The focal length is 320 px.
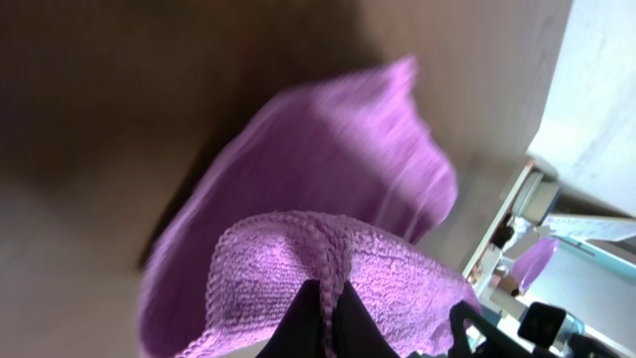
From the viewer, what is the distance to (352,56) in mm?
143

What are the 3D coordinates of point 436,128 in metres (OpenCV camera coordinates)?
(0.095, -0.042, 0.265)

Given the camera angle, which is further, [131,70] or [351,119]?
[351,119]

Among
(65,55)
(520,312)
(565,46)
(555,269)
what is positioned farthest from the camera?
(555,269)

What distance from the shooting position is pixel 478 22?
0.229m

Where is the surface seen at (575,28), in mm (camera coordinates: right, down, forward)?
(396, -235, 495)

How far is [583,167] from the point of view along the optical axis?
94.9 centimetres

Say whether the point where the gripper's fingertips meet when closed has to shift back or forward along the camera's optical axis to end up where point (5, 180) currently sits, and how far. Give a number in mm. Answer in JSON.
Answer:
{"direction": "back", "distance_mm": 22}

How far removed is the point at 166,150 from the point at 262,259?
0.154 feet

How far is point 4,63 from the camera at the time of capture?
64 mm

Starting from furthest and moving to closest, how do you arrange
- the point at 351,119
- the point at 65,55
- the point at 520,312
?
the point at 520,312 → the point at 351,119 → the point at 65,55

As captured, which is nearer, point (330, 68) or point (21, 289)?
point (21, 289)

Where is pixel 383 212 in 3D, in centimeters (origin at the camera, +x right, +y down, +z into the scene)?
(4.6, 2.4, 23.8)

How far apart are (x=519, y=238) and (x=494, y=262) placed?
12.3cm

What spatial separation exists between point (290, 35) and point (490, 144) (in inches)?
17.14

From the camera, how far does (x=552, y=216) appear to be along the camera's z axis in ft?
3.964

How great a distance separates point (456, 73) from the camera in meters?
0.241

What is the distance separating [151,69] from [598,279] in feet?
9.245

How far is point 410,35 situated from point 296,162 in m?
0.093

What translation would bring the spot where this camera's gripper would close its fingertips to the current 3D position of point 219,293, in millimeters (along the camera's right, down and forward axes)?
(-34, 5, 14)

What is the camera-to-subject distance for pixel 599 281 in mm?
2085

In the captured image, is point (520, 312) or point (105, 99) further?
point (520, 312)

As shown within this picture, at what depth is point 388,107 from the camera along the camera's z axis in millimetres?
179

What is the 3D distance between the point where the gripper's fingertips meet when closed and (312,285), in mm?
11

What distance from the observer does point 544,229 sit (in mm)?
1130

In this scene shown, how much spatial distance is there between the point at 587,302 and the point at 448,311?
2.593 meters

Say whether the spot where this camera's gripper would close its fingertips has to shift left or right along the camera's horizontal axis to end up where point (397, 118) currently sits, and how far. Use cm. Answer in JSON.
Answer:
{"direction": "right", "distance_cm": 4.6}
